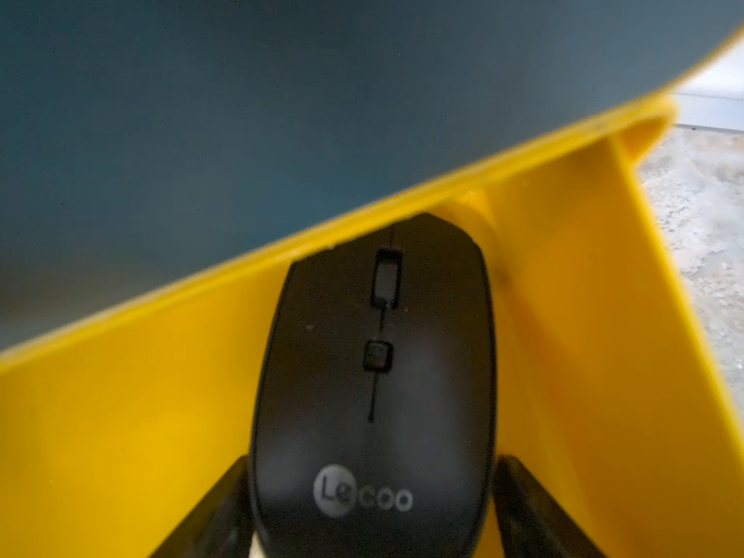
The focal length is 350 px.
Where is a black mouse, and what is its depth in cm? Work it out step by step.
Location: (372, 440)
Endpoints: (257, 400), (495, 400)
Size in pixels = 495 - 257 = 238 px
Actual size ≈ 5.9 cm
Depth = focal length · actual size / size in pixels = 350 · 5.9 / 238 = 8.7 cm
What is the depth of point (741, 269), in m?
0.179
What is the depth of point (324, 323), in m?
0.093
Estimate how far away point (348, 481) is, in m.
0.078
